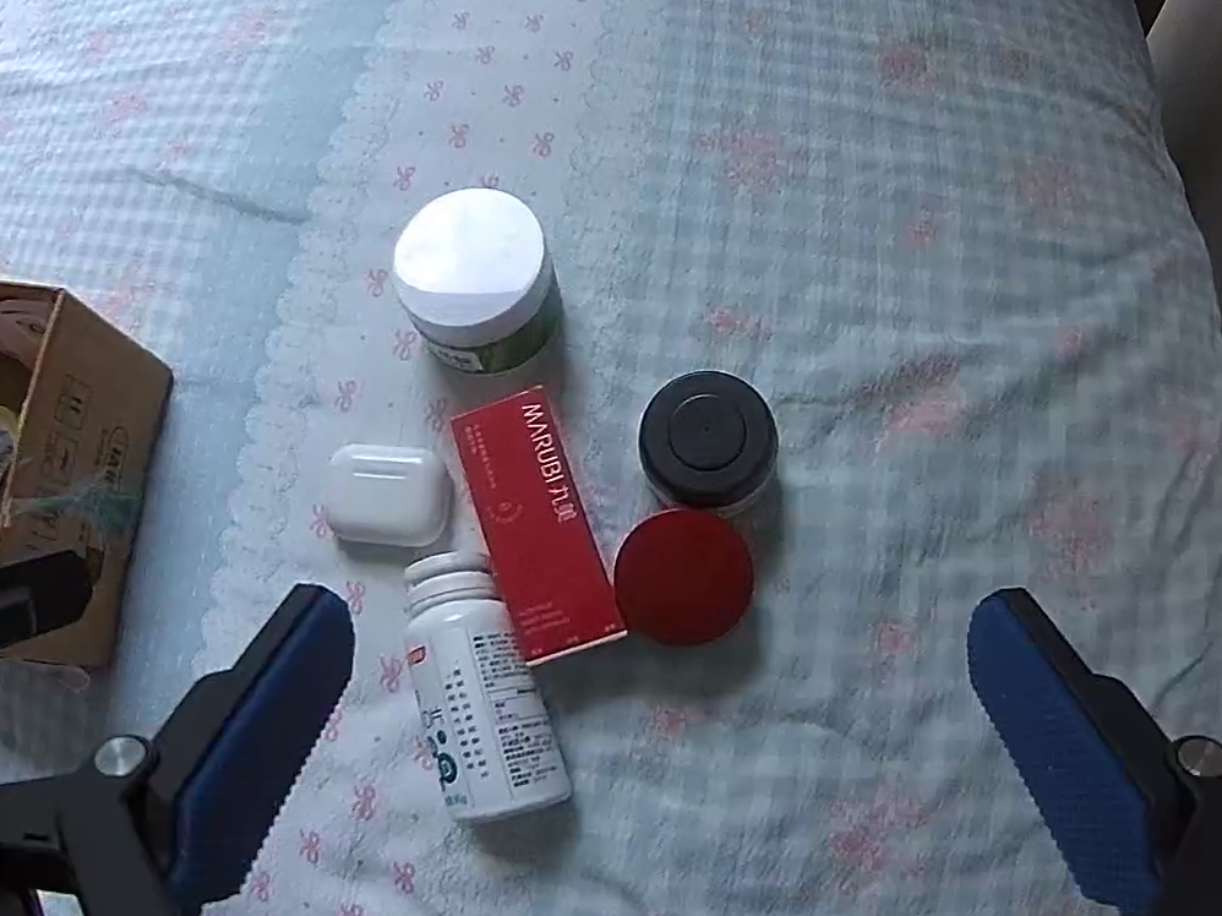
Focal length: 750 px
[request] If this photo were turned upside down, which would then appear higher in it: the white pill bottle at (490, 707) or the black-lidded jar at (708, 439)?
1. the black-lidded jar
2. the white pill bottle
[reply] 2
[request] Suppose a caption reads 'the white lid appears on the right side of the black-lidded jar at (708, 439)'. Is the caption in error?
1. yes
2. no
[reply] 1
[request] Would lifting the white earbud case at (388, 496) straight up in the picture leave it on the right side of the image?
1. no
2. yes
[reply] 1
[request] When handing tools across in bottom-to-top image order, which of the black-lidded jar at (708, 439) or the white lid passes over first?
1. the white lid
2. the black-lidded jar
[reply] 2
